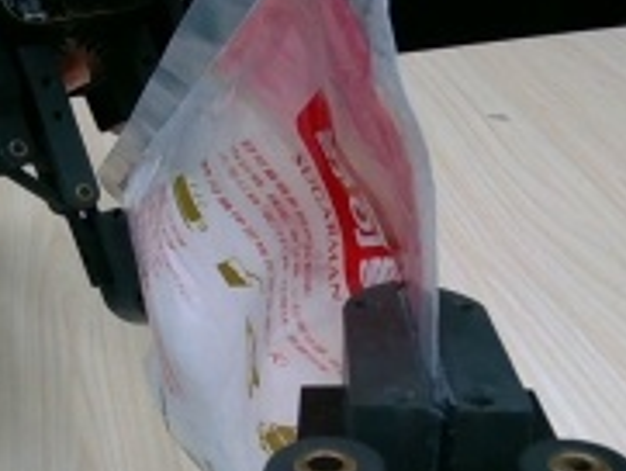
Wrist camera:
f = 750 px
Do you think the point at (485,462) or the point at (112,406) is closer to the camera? the point at (485,462)
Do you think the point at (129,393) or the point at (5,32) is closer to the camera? the point at (5,32)
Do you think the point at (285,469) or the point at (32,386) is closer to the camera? the point at (285,469)
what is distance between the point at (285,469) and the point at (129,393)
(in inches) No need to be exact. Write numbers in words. twelve inches
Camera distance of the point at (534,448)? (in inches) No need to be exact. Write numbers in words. three inches
